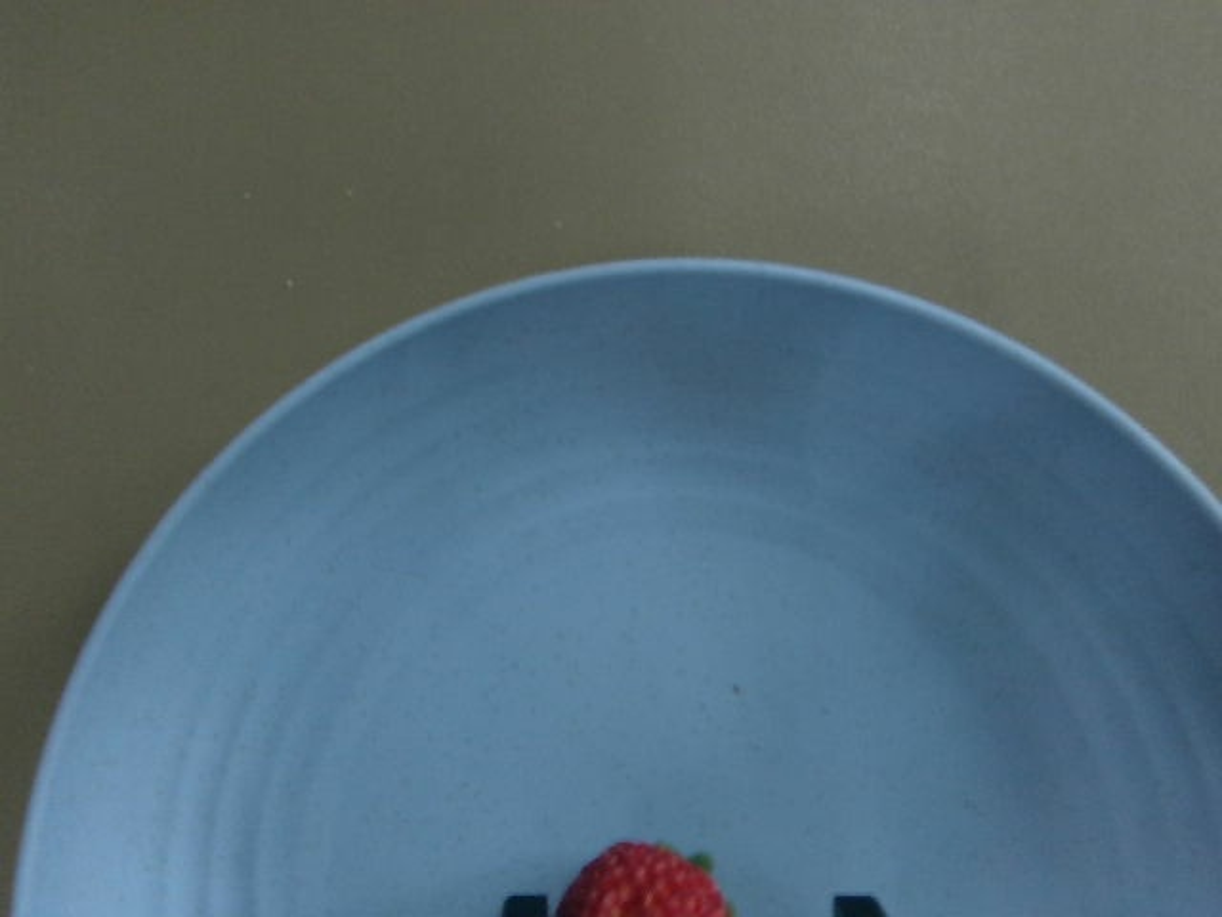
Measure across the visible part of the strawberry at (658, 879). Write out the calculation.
True span ≈ 2.5 cm
Endpoints: (575, 879), (713, 879)
Span in pixels = 713 − 575 = 138 px
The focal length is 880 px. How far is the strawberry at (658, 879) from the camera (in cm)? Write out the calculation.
Distance = focal length × true span ÷ span in pixels = 880 × 2.5 ÷ 138 = 15.9 cm
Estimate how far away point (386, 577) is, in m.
0.174
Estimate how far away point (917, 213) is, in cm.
18.5
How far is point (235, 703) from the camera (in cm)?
16.8
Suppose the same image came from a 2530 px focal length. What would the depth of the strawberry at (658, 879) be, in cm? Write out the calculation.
Distance = focal length × true span ÷ span in pixels = 2530 × 2.5 ÷ 138 = 45.8 cm
